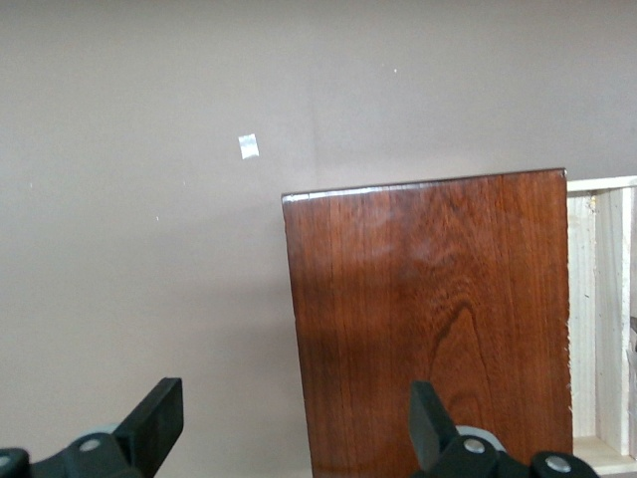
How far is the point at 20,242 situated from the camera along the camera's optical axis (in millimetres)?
558

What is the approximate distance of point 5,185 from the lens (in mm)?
548

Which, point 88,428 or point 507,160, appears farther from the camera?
point 88,428

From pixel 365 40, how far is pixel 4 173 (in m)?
0.545

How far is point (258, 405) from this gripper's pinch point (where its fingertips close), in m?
0.470

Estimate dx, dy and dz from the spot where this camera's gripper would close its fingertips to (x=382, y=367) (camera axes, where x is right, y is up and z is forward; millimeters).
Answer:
(68, -55, 199)

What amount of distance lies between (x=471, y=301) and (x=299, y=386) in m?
0.330

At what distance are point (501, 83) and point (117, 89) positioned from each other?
535 millimetres

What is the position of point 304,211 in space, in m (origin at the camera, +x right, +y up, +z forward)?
(-0.016, 0.028, 0.347)

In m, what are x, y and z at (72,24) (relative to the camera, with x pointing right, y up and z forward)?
(-0.342, 0.300, 0.524)

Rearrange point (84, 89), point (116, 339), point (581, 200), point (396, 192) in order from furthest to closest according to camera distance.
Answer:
point (116, 339) > point (84, 89) > point (581, 200) > point (396, 192)

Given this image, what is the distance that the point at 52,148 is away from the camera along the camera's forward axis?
543 mm

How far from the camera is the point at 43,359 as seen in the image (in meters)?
0.578

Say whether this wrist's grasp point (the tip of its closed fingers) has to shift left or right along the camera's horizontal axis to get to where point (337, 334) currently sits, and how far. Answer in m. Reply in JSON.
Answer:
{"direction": "right", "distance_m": 0.025}

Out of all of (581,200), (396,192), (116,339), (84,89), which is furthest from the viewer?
(116,339)

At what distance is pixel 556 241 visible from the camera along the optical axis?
350 mm

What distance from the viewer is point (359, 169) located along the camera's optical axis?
54.8 centimetres

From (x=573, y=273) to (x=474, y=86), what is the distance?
28.2 centimetres

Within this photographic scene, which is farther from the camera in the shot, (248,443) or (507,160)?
(248,443)

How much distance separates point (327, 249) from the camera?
13.80 inches

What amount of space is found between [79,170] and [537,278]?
1.951ft

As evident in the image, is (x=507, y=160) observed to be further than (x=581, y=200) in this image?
Yes

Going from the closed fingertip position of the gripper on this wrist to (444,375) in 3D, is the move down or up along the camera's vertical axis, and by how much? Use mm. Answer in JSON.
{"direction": "down", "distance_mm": 64}

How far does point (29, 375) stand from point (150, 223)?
0.996 feet

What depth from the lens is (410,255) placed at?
35.2 cm

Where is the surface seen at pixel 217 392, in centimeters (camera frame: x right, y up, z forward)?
(-15.9, -22.7, 58.5)

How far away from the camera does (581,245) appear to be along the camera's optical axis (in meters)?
0.443
